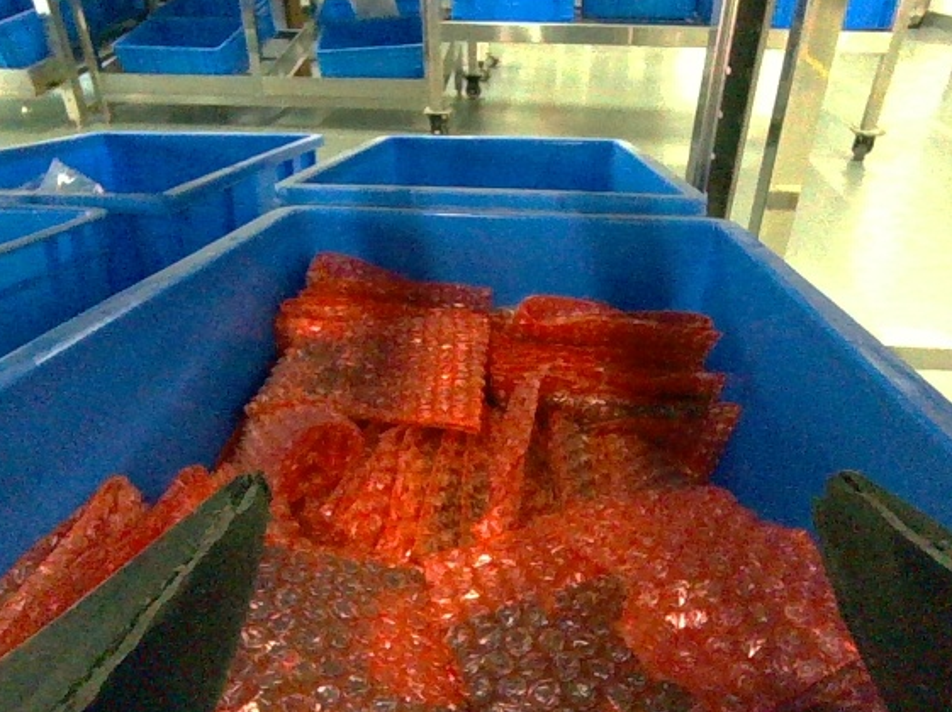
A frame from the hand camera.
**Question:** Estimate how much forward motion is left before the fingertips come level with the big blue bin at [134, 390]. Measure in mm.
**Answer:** It's 188 millimetres.

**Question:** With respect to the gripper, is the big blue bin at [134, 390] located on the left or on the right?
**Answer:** Left, as far as I can tell.

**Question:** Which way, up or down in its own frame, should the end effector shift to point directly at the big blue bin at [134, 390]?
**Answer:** It's down.

